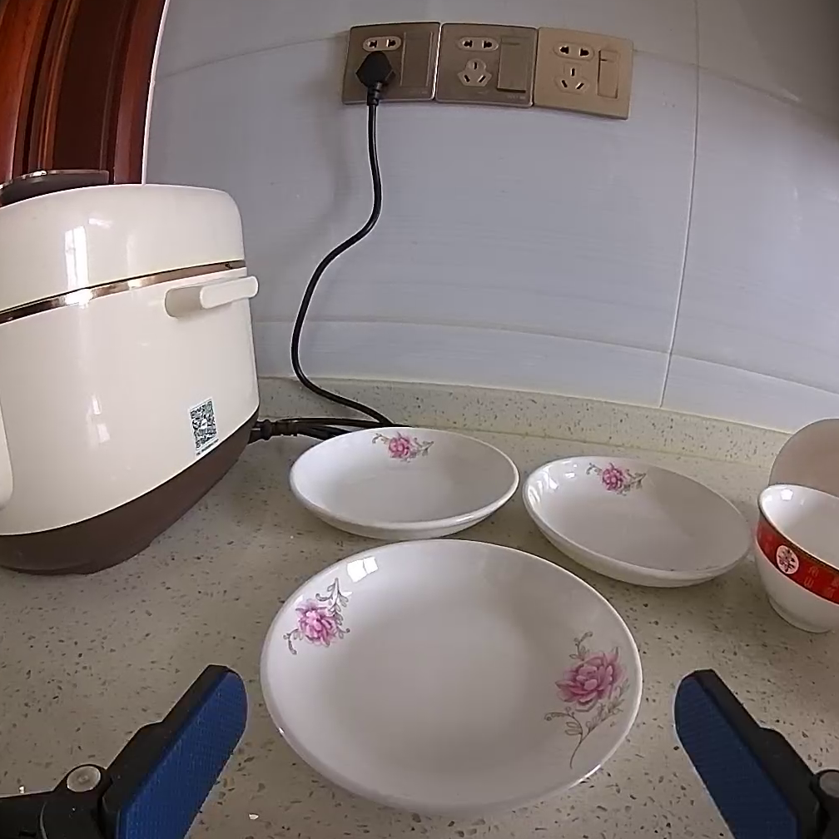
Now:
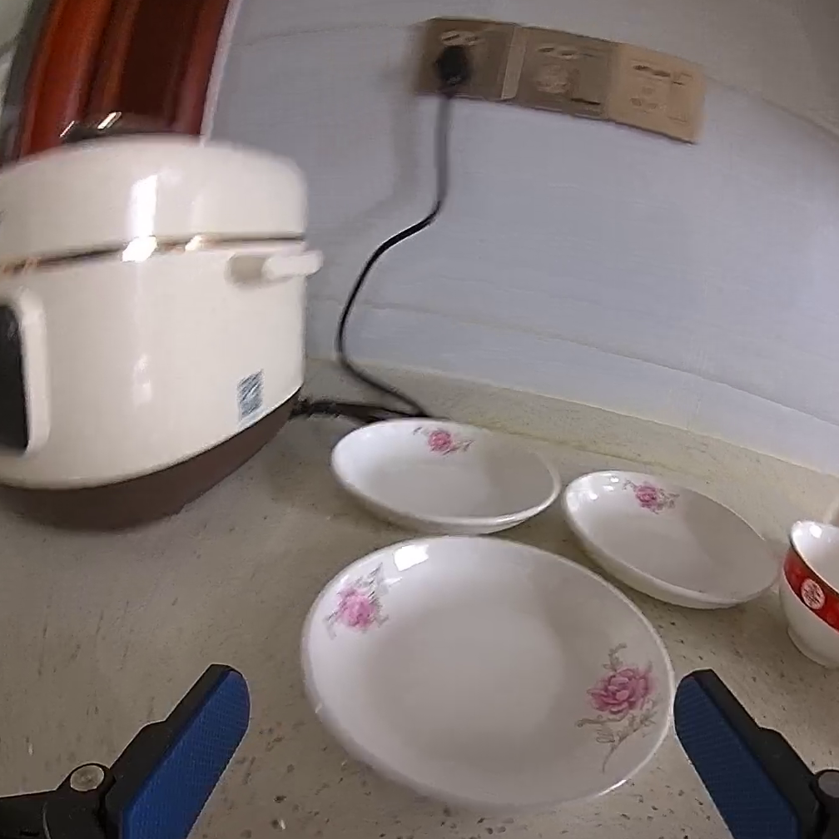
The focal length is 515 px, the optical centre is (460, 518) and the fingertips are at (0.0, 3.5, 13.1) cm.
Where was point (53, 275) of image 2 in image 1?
[0, 330]
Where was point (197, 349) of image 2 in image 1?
[145, 386]
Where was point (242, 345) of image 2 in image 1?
[190, 376]
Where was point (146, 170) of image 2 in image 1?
[76, 219]
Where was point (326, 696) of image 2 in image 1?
[289, 714]
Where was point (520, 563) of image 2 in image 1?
[474, 562]
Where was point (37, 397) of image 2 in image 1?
out of view
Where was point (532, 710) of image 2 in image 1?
[499, 708]
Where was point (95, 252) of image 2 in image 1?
[37, 304]
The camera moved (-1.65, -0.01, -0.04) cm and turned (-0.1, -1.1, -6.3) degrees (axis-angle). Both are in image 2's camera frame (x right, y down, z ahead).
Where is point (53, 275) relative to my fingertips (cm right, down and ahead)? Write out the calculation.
In image 1: (0, 330)
Lens distortion: too large to triangulate
Depth by eye ≈ 15.6 cm
Right of the camera ≈ -18.2 cm
Down from the camera ≈ -10.9 cm
From the fingertips = (right, down, depth) − fingertips = (-18.2, -10.9, 15.6) − (0.0, 3.5, 13.1) = (-18.2, -14.4, 2.5) cm
Between the fingers? no
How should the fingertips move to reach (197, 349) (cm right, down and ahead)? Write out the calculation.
In image 1: (145, 386)
Lens distortion: too large to triangulate
Depth by eye ≈ 23.5 cm
Right of the camera ≈ -13.8 cm
Down from the camera ≈ -8.8 cm
From the fingertips = (right, down, depth) − fingertips = (-13.8, -8.8, 23.5) − (0.0, 3.5, 13.1) = (-13.8, -12.3, 10.4) cm
Between the fingers? no
